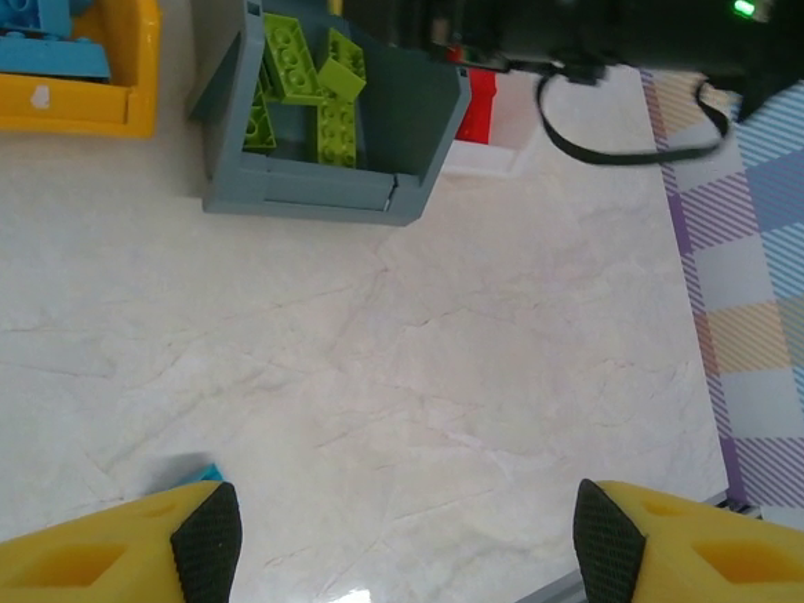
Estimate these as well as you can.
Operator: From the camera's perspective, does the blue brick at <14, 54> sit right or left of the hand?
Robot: left
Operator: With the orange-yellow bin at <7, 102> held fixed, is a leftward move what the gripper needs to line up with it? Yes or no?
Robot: Yes
